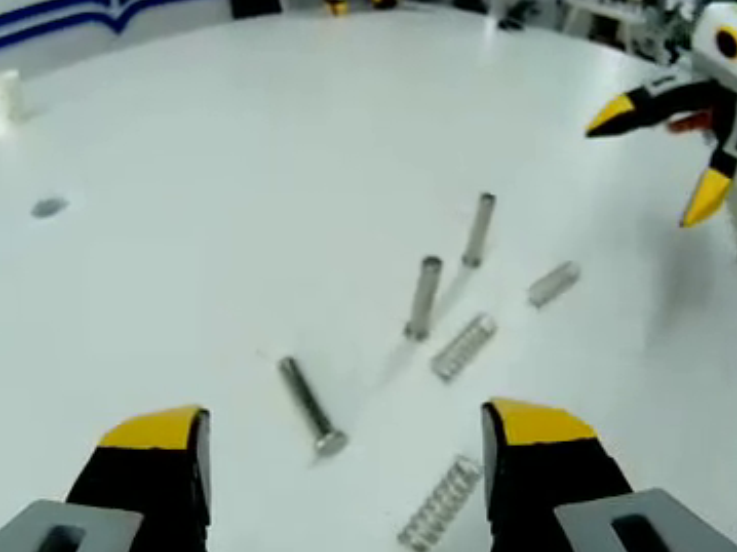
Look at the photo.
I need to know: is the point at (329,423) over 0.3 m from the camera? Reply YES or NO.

NO

